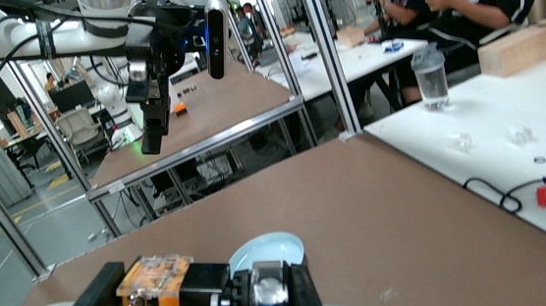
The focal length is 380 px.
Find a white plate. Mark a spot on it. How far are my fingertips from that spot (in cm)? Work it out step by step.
Where the fingertips would meet: pixel (209, 282), depth: about 16.4 cm
White plate: pixel (276, 245), depth: about 86.8 cm
Ahead = object depth - fingertip depth = 86.8 - 16.4 = 70.4 cm
Right of the fingertips: about 10.7 cm
Down from the fingertips: about 17.3 cm
Straight-line distance = sqrt(ahead^2 + right^2 + down^2) = sqrt(70.4^2 + 10.7^2 + 17.3^2) = 73.3 cm
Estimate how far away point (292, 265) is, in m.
0.15
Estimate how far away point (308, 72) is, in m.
2.33
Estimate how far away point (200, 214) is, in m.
1.21
